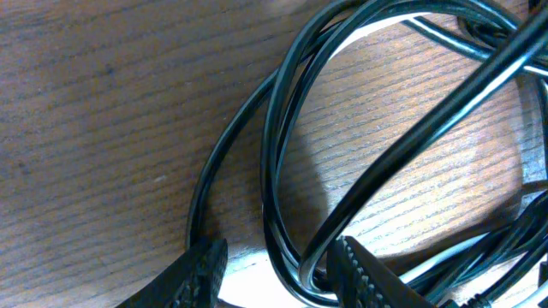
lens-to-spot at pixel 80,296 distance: 90 mm
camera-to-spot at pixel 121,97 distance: 83 mm
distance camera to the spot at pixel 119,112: 84 mm
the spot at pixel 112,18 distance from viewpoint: 80 mm
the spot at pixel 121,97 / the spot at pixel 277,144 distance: 50 mm
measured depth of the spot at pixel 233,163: 93 mm
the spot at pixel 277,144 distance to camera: 91 mm
